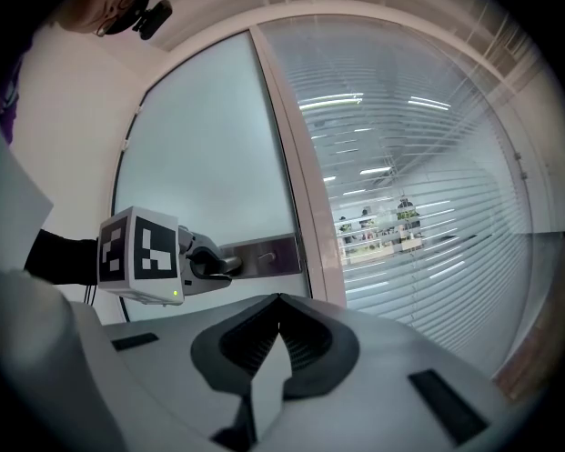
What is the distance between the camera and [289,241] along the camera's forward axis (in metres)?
0.220

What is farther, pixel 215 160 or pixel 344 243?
pixel 215 160

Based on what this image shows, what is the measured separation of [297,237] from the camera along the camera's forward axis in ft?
0.732

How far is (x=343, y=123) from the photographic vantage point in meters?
0.232

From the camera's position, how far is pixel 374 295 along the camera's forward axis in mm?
211

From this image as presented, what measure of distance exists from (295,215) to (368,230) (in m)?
0.136

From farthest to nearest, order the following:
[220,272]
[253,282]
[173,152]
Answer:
[173,152], [253,282], [220,272]

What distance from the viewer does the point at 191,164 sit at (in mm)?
315

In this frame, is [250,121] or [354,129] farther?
[250,121]

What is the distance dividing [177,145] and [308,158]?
16.37 inches

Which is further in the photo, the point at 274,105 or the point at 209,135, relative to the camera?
the point at 209,135

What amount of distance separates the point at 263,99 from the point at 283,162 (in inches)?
8.14

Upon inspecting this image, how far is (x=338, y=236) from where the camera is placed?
22.4 centimetres

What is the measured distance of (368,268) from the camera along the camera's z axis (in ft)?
0.708

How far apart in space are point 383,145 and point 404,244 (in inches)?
7.84

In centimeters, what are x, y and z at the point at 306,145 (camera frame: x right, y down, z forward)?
(4.2, -14.5, 22.3)

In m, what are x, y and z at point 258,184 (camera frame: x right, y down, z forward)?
(-0.048, -0.086, 0.272)

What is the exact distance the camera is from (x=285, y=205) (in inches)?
10.18

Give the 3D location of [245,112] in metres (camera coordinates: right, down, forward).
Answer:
(-0.096, -0.295, 0.289)

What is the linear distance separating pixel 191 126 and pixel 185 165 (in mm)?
142

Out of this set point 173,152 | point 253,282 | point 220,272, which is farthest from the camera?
point 173,152

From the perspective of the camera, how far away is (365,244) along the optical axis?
219mm

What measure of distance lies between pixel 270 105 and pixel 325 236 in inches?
13.08
